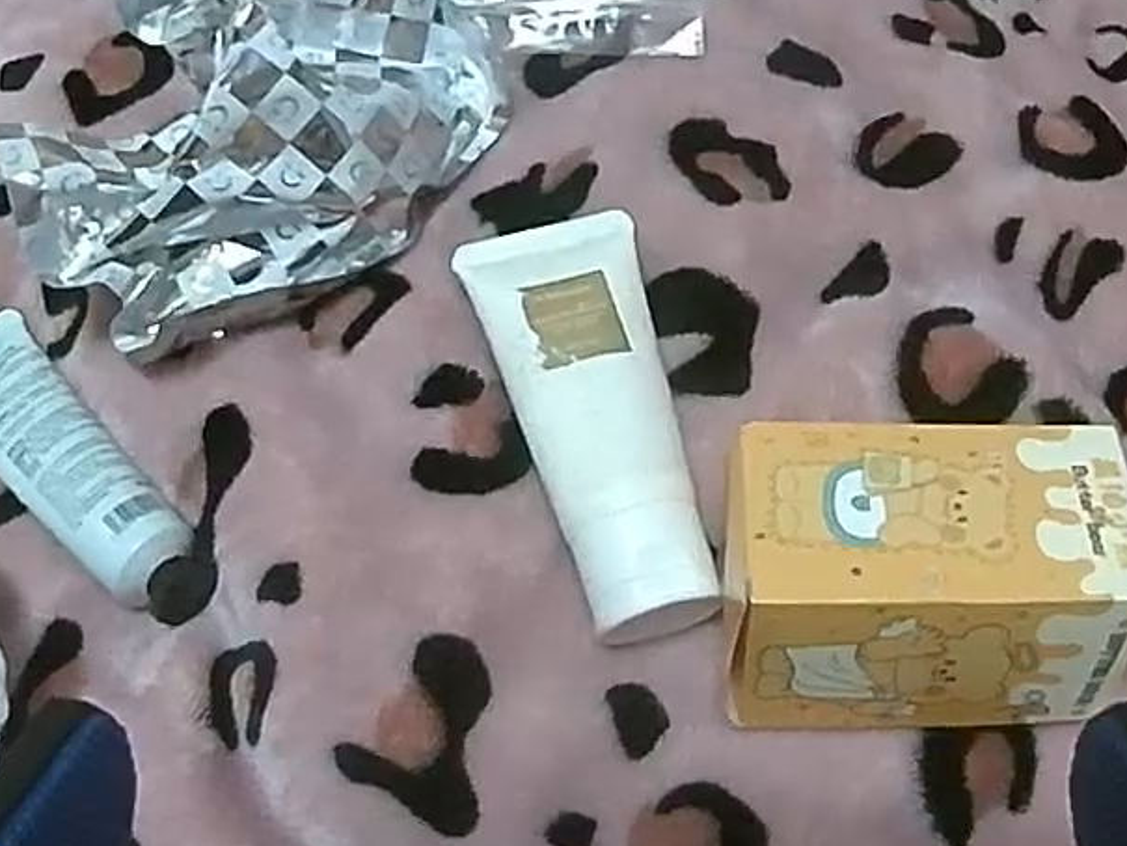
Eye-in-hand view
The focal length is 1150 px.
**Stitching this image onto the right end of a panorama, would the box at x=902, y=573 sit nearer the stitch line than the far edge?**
no

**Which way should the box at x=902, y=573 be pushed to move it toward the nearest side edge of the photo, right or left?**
right

